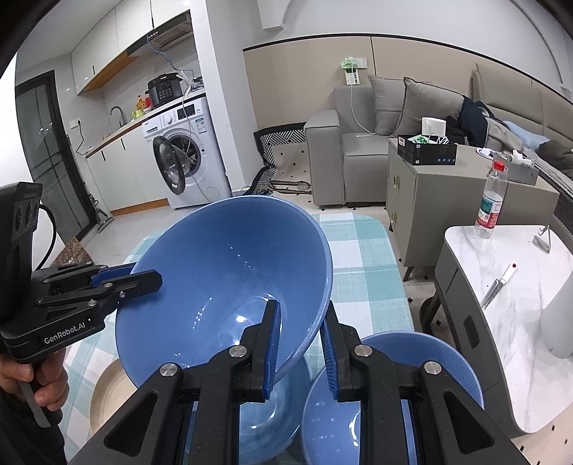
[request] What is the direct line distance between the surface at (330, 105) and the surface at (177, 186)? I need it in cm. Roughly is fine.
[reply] 135 cm
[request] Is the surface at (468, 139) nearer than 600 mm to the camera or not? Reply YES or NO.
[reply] NO
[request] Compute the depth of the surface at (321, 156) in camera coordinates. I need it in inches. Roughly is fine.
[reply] 47 in
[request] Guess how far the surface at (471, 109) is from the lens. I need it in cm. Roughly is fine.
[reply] 91 cm
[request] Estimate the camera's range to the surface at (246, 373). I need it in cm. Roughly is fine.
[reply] 7 cm
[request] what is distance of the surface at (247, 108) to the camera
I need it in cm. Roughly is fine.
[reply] 167 cm
